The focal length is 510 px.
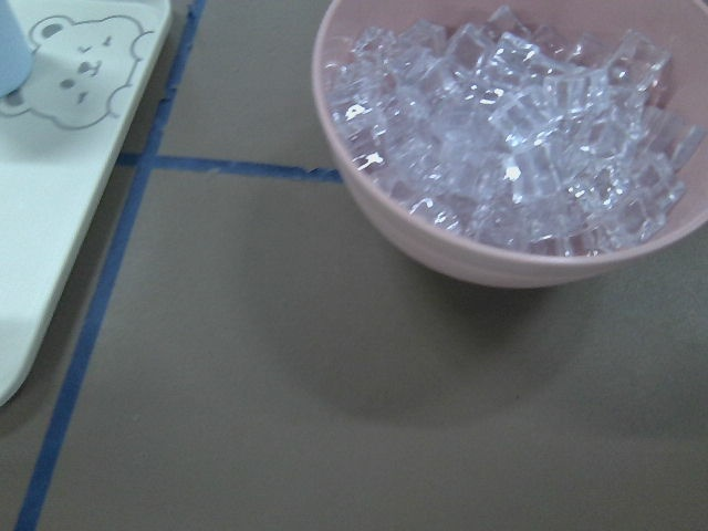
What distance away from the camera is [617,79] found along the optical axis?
0.28 m

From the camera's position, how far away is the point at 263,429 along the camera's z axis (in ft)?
0.85

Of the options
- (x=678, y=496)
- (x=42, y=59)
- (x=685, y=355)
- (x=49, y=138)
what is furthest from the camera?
(x=42, y=59)

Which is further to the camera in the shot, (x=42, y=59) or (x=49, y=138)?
(x=42, y=59)

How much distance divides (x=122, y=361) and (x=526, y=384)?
214mm

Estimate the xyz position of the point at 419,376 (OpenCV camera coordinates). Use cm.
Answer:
(3.4, 5.7, 27.2)

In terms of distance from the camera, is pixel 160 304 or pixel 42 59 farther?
pixel 42 59

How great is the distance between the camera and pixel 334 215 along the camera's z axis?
31.3 centimetres

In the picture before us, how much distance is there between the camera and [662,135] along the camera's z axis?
259mm

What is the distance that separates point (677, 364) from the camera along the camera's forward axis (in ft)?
0.91

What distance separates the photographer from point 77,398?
264mm

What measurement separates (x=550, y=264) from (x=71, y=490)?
9.54 inches

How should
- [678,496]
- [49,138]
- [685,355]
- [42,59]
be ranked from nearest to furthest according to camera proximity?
[678,496]
[685,355]
[49,138]
[42,59]

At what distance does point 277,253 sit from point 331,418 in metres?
0.10

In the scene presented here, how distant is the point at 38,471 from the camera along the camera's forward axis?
0.25 m

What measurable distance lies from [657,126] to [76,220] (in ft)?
1.07

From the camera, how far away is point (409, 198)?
0.25 meters

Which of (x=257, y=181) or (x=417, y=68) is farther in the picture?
(x=257, y=181)

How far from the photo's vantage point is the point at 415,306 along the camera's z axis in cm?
28.9

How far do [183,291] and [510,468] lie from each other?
19.7cm

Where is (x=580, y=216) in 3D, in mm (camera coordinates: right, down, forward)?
(110, -25, 250)

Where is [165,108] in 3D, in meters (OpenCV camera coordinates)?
(-0.127, -0.107, 0.346)

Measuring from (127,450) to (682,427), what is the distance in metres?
0.28
